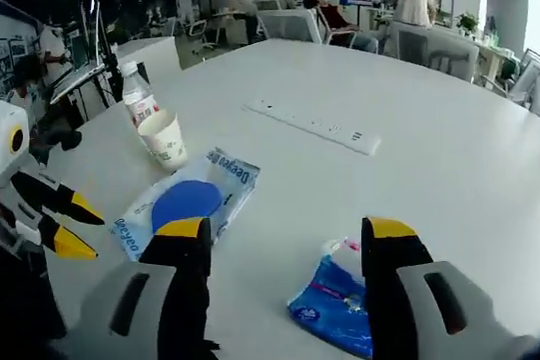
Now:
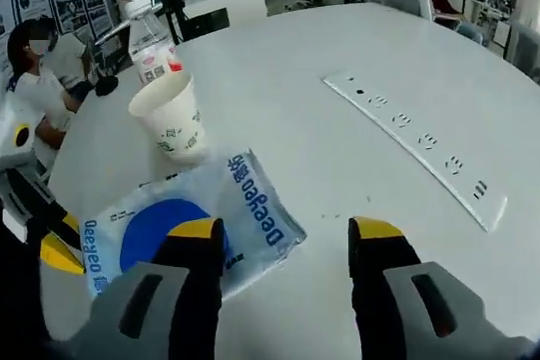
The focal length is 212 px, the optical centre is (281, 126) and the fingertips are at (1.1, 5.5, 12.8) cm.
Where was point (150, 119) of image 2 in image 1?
[155, 138]
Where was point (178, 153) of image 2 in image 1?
[172, 160]
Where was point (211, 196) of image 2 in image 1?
[202, 175]
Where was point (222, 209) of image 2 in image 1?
[212, 179]
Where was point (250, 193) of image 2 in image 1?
[224, 164]
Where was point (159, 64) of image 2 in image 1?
[147, 107]
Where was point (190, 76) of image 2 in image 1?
[171, 112]
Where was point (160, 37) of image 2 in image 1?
[145, 89]
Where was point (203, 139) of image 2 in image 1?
[185, 149]
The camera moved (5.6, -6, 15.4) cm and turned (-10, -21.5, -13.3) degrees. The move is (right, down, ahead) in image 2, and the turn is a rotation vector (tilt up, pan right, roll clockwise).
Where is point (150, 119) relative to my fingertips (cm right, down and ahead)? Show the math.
In image 1: (155, 138)
Lens distortion: significant, but it mostly cancels in the depth
Corrected for the turn = (155, 138) rotated by (10, 21.5, 13.3) degrees = (250, 84)
Shift in x = 250 - 150 = 100 px
Pixels from centre = 250 - 281 = -31 px
Depth = (focal length * move right - pixels from centre * move ahead) / shift = (212 * 5.6 - (-31) * 15.4) / 100 = (1187.2 - (-477.4)) / 100 = 1664.6 / 100 = 16.6 cm
Right of the camera: about -11.9 cm
Down from the camera: about -0.6 cm
From the fingertips = (right, down, depth) - fingertips = (-11.9, -0.6, 16.6) - (1.1, 5.5, 12.8) = (-13.0, -6.1, 3.8) cm
Would the fingertips close on that exact spot? no
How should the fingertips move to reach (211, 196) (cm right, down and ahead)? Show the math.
In image 1: (202, 175)
Lens distortion: small
Corrected for the turn = (202, 175) rotated by (10, 21.5, 13.3) degrees = (281, 126)
Shift in x = 281 - 211 = 70 px
Pixels from centre = 281 - 281 = 0 px
Depth = (focal length * move right - pixels from centre * move ahead) / shift = (212 * 5.6 - 0 * 15.4) / 70 = (1187.2 - 0) / 70 = 1187.2 / 70 = 17.0 cm
Right of the camera: about -6.1 cm
Down from the camera: about 6.1 cm
From the fingertips = (right, down, depth) - fingertips = (-6.1, 6.1, 17.0) - (1.1, 5.5, 12.8) = (-7.2, 0.6, 4.2) cm
Would the fingertips close on that exact spot? no
